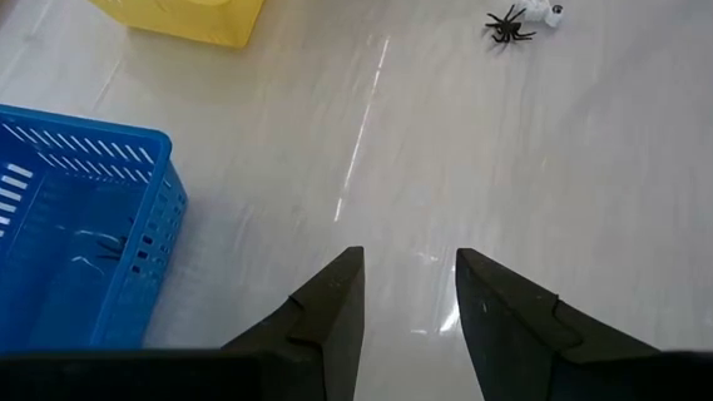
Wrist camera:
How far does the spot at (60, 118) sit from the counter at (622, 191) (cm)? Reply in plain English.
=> It comes to 30.6 centimeters.
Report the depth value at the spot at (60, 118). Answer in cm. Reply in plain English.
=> Close to 19.5 centimeters.
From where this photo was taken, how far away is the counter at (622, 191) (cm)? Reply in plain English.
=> I'd estimate 23.8 centimeters.
